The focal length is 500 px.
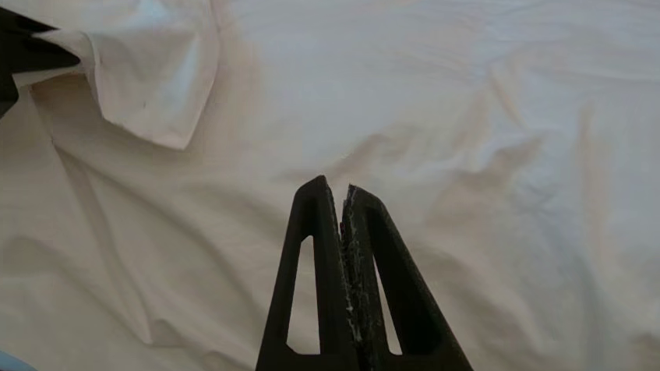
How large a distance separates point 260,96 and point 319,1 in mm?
177

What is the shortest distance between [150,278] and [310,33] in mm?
258

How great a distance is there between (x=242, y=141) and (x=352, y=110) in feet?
0.281

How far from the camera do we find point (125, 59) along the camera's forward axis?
36.1cm

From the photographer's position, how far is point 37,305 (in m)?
0.328

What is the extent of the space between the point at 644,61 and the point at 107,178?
17.42 inches

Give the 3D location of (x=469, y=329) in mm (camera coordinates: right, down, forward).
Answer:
(103, 107, 373)

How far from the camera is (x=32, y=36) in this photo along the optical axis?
1.043 ft

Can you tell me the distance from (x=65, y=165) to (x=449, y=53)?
0.321 meters

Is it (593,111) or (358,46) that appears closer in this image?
(593,111)

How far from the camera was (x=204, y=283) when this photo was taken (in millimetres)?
360

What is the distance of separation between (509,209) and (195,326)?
0.238 m

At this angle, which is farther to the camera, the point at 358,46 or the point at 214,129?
the point at 358,46

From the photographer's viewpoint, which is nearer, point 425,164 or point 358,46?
point 425,164

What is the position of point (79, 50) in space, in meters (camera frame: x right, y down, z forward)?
(-0.170, -0.091, 0.337)

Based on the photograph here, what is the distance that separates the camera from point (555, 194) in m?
0.365

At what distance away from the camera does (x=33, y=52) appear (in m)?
0.315

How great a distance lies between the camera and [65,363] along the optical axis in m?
0.327

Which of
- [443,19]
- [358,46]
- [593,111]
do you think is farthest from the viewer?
[443,19]

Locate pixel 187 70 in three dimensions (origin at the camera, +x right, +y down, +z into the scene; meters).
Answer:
(-0.109, -0.087, 0.384)

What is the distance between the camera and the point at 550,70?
1.408ft

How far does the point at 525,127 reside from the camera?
0.382m

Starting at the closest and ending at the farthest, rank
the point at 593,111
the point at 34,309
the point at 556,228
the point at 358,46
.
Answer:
the point at 34,309 < the point at 556,228 < the point at 593,111 < the point at 358,46
